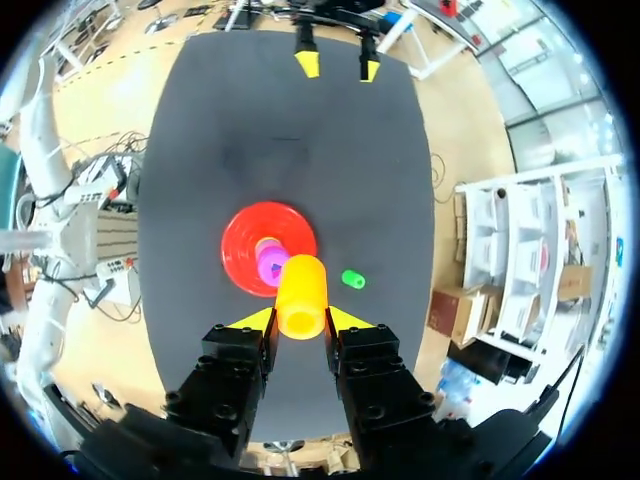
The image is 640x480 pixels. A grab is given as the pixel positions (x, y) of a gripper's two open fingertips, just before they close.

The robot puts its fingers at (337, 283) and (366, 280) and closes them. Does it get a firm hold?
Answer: Yes

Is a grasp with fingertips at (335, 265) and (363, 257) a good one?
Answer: No

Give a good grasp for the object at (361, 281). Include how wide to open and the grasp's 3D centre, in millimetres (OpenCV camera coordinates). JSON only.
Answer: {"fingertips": [[346, 289], [357, 267]], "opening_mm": 47, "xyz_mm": [85, 87, 400]}

